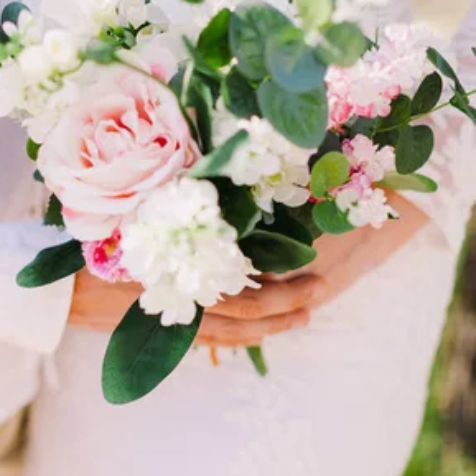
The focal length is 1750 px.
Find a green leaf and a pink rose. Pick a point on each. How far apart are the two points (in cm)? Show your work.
Green leaf: at (144, 354), depth ≈ 115.7 cm
Pink rose: at (114, 152), depth ≈ 107.8 cm
Offset across the image ≈ 12.8 cm
Depth offset = 115.7 - 107.8 = 7.9 cm
Distance = √(offset across the image² + depth offset²) = √(12.8² + 7.9²) = 15.0 cm
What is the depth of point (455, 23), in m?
1.494
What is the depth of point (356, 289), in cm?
149.1
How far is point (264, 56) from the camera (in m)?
1.006
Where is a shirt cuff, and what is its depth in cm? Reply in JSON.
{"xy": [7, 295], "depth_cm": 132.2}
